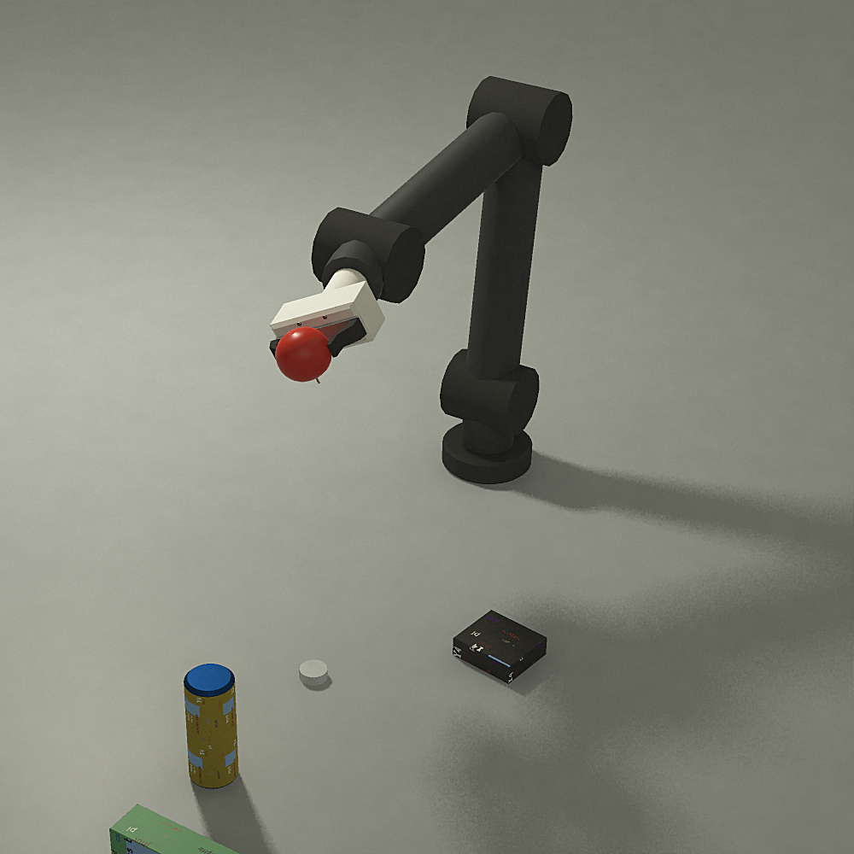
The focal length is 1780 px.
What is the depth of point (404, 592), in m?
2.216
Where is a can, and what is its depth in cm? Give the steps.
Location: (211, 725)
Edges: (208, 663), (213, 788)
Size in pixels = √((213 − 208)² + (788 − 663)²) = 125 px
True size ≈ 13.9 cm
Depth = focal length × true size ÷ size in pixels = 1780 × 13.9 ÷ 125 = 197.9 cm
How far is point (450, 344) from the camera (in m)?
2.777
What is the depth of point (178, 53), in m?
3.902
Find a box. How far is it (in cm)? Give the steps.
Location: (500, 646)
Edges: (466, 628), (533, 663)
Size in pixels = √((533 − 466)² + (663 − 628)²) = 76 px
True size ≈ 9.0 cm
Depth = focal length × true size ÷ size in pixels = 1780 × 9.0 ÷ 76 = 210.8 cm
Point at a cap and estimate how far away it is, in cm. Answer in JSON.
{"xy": [313, 672], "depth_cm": 205.7}
